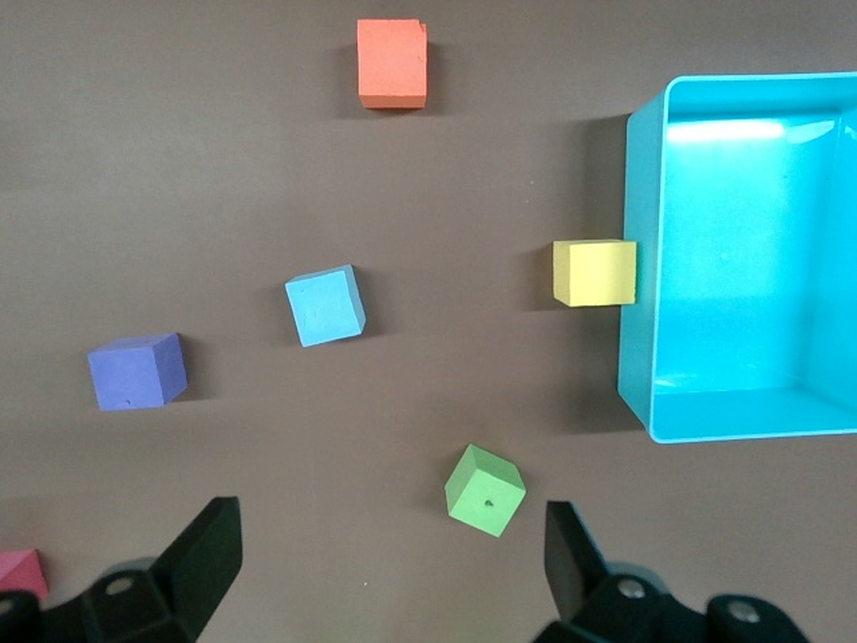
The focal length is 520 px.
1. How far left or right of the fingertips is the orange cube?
left 0.8 inches
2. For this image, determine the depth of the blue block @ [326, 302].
19.0 inches
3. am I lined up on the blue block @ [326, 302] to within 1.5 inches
nope
